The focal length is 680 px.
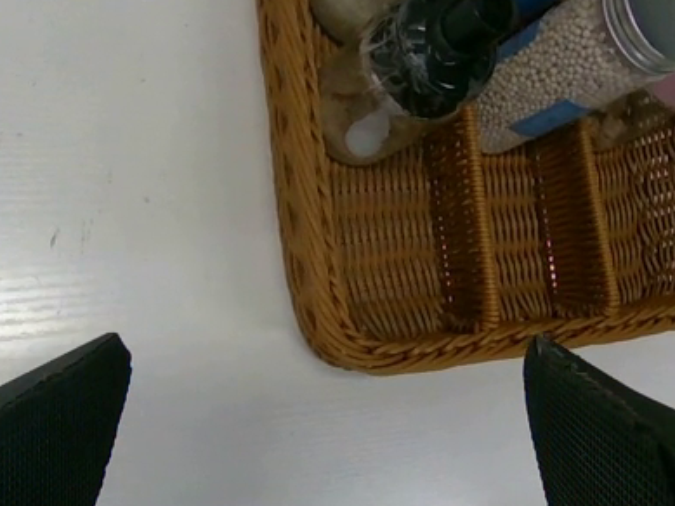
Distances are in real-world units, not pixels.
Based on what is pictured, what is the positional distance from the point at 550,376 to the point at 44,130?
0.990ft

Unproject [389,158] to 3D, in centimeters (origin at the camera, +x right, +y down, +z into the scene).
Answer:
(3.2, -5.8, 41.9)

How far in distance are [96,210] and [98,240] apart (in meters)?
0.015

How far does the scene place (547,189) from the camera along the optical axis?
44.9cm

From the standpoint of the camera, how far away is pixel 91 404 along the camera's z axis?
127mm

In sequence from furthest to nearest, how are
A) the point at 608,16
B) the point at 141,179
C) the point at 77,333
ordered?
1. the point at 141,179
2. the point at 77,333
3. the point at 608,16

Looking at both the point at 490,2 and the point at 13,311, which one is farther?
the point at 13,311

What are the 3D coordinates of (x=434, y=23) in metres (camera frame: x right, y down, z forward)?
(0.043, -0.101, 0.300)

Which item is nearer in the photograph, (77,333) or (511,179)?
(77,333)

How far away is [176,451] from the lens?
1.145 feet

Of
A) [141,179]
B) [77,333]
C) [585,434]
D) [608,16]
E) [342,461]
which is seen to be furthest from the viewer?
[342,461]

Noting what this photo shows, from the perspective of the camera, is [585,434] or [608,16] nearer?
[585,434]

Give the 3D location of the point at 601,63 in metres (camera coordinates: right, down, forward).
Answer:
(0.129, -0.093, 0.332)

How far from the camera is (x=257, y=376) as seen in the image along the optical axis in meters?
0.372

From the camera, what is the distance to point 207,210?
37.4 cm

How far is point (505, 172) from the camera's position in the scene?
453 mm

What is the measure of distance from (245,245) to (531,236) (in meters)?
0.195

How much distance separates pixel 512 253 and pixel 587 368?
0.335m

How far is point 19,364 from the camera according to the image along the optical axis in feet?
1.067

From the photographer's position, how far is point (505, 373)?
0.440 metres

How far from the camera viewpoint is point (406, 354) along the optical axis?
342 mm

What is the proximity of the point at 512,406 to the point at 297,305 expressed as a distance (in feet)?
0.544
